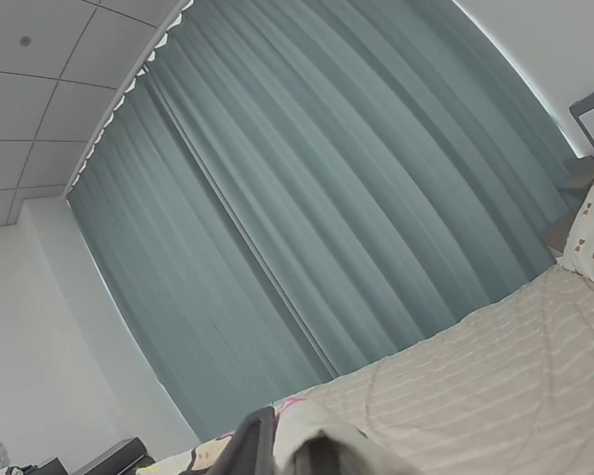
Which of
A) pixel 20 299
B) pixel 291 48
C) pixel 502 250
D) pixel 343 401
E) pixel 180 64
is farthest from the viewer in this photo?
pixel 20 299

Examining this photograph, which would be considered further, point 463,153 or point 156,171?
point 156,171

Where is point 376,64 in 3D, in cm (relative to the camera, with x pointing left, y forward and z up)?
(-40.4, 151.9, 86.0)

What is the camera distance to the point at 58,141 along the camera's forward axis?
2278 mm

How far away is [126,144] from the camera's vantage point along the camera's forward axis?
2.381m

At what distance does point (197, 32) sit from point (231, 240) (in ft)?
4.654

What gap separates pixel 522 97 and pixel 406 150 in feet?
1.981

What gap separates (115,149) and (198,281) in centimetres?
134.8

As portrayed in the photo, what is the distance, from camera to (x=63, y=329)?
8.120 feet

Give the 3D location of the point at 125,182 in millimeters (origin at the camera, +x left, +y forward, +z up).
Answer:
(1378, 2442, 452)

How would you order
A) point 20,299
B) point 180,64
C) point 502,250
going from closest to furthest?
1. point 502,250
2. point 180,64
3. point 20,299

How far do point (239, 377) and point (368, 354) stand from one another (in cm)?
98.8

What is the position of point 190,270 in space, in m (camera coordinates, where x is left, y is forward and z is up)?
(0.749, 2.256, -0.235)

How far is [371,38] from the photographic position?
1.503 m

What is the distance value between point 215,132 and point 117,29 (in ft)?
3.345

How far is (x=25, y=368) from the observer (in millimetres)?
2110

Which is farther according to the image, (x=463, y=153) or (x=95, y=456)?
(x=95, y=456)

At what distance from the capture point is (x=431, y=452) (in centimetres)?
65.2

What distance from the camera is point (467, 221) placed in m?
1.464

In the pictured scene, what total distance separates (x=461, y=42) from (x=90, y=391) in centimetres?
363.0

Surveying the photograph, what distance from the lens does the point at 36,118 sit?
1.928m

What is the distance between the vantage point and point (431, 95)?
144.5 cm

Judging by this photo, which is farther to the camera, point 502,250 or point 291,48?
point 291,48
